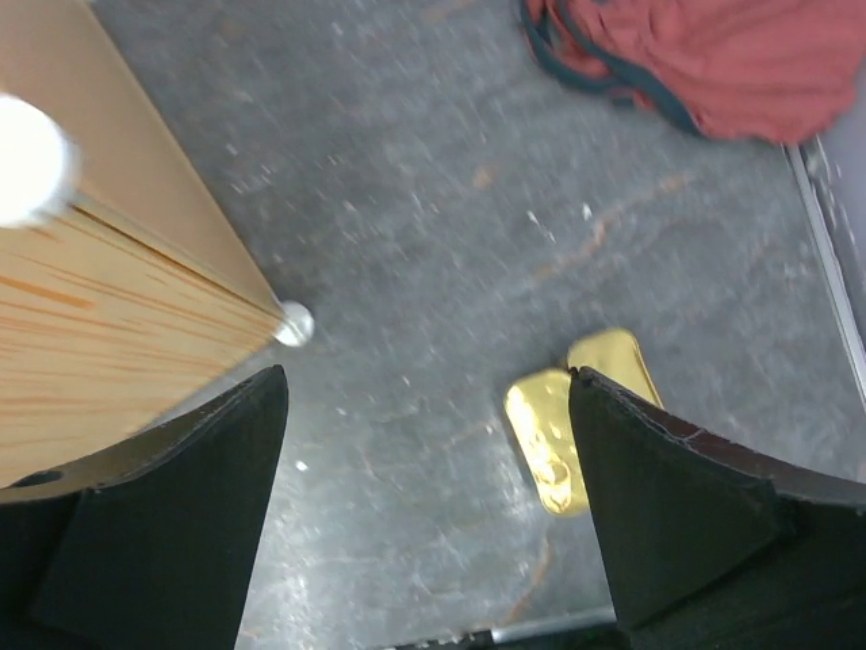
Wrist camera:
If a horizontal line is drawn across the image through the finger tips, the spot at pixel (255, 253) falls above it.
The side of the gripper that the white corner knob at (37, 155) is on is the left.
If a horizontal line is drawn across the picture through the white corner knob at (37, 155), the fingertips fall below it.
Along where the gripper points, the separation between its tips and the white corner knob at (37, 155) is 2 in.
